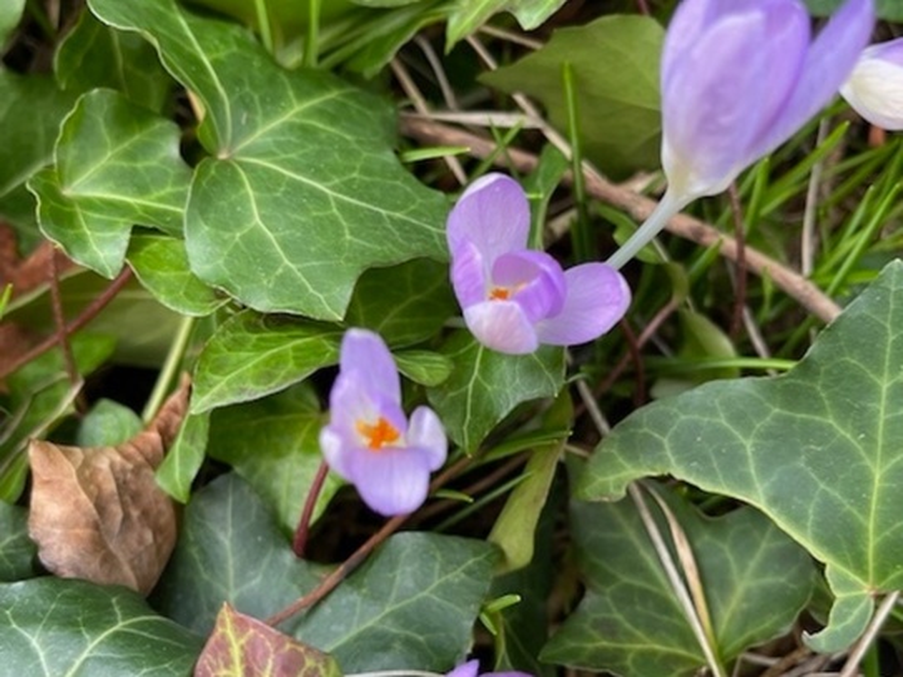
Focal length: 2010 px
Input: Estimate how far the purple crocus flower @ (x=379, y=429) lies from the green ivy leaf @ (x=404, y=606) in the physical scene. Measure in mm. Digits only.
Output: 77
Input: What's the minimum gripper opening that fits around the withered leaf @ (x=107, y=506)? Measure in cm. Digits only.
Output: 4.3
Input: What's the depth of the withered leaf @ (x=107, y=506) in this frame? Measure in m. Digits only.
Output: 0.518
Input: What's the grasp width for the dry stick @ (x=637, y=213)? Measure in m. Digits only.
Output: 0.007
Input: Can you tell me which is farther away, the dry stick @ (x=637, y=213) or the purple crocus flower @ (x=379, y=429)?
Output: dry stick
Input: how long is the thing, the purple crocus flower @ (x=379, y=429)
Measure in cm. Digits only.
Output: 4.1
